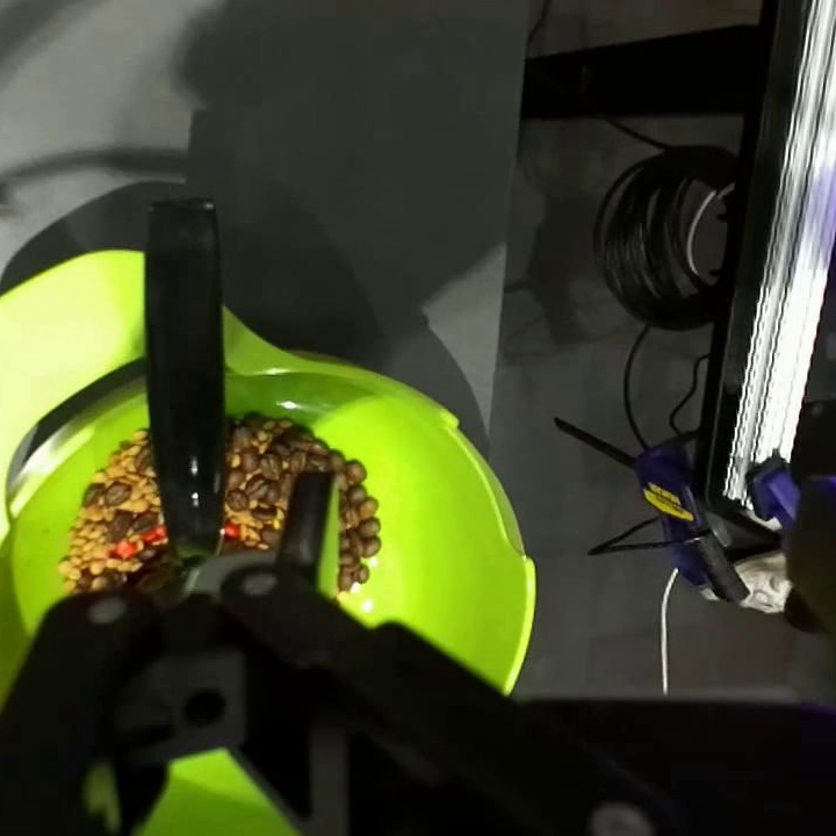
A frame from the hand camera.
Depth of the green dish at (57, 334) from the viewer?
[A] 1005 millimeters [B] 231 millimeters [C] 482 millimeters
B
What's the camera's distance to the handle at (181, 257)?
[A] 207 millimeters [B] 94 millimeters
A
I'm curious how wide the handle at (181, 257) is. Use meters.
0.020 meters
